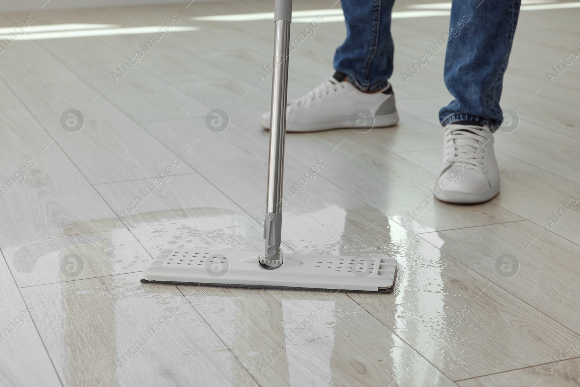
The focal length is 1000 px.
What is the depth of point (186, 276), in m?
1.46
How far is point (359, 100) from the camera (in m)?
2.12
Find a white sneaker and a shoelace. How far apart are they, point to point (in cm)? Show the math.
White sneaker: at (339, 109), depth: about 210.2 cm
Shoelace: at (320, 91), depth: about 211.6 cm
Gap in the image plane: about 5.5 cm
Depth gap = 211.6 - 210.2 = 1.4 cm
Straight-line distance = sqrt(gap in the image plane^2 + depth gap^2) = sqrt(5.5^2 + 1.4^2) = 5.7 cm
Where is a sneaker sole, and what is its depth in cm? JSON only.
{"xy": [338, 124], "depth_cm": 211.3}
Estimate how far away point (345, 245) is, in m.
1.58
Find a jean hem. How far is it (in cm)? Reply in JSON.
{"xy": [469, 118], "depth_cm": 182.0}
